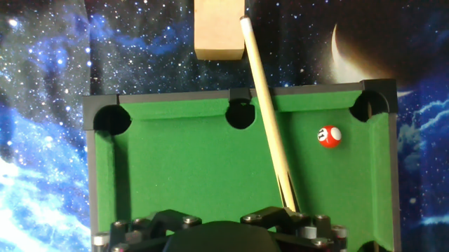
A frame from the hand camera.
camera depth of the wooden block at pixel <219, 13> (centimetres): 36
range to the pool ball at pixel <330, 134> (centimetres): 34
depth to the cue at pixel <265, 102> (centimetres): 34
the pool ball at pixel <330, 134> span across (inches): 1
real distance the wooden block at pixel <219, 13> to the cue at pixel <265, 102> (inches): 5
